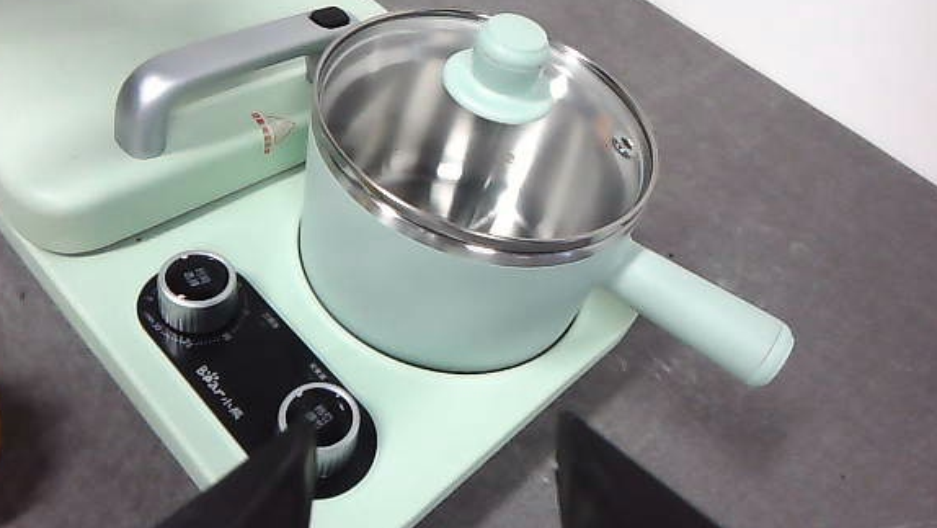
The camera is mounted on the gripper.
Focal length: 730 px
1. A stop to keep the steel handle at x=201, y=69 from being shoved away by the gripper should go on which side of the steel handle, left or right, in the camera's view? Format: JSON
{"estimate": "left"}
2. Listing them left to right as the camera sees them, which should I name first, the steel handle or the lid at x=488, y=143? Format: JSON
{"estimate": "the steel handle"}
